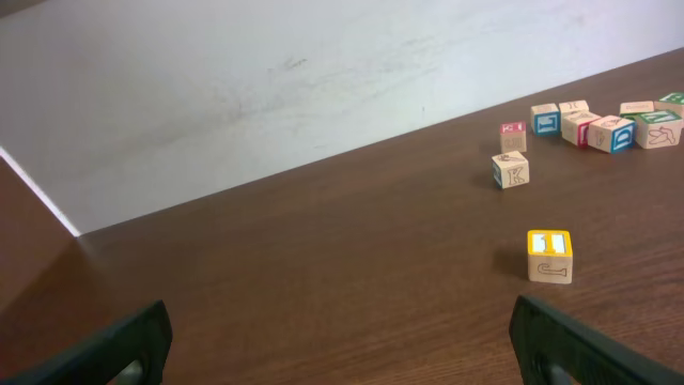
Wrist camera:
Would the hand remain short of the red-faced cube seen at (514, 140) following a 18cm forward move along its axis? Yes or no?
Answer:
yes
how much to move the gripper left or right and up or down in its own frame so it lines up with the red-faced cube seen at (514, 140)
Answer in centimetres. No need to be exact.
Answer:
right: 22cm and down: 6cm
